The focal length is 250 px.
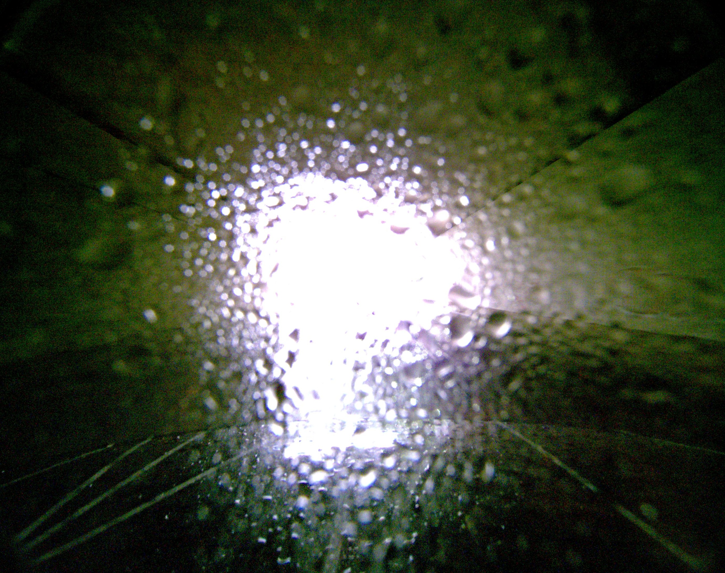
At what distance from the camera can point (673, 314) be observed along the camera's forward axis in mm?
6127

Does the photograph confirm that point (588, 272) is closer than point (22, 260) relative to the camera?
No

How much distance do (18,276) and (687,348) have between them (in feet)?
45.1

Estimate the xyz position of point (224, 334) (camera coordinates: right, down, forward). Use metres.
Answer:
(-4.63, 1.51, 8.46)

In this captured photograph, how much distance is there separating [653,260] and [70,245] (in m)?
14.0

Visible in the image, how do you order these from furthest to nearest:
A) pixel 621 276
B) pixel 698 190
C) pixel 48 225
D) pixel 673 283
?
1. pixel 621 276
2. pixel 673 283
3. pixel 698 190
4. pixel 48 225

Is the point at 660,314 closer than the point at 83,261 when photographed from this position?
No

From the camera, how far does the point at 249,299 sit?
14.4 m

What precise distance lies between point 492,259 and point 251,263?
14037 mm

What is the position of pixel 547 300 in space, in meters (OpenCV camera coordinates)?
(7.50, 0.47, 10.39)

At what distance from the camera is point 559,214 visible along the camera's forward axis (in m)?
9.70

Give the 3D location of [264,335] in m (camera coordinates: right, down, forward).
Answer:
(-3.30, 1.53, 8.43)

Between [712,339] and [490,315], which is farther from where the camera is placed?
[490,315]

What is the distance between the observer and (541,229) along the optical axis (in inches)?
420

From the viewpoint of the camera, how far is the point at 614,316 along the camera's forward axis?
24.9 feet

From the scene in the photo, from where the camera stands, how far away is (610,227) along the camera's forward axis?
7694 millimetres

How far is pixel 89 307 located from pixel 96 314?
0.77 ft

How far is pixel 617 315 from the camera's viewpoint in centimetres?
750

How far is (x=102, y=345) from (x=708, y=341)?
1400 centimetres

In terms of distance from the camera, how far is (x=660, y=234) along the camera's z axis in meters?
6.41

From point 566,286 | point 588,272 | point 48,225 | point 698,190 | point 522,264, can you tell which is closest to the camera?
point 48,225

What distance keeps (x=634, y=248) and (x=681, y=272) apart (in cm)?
124

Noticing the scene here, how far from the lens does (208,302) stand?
10650 mm
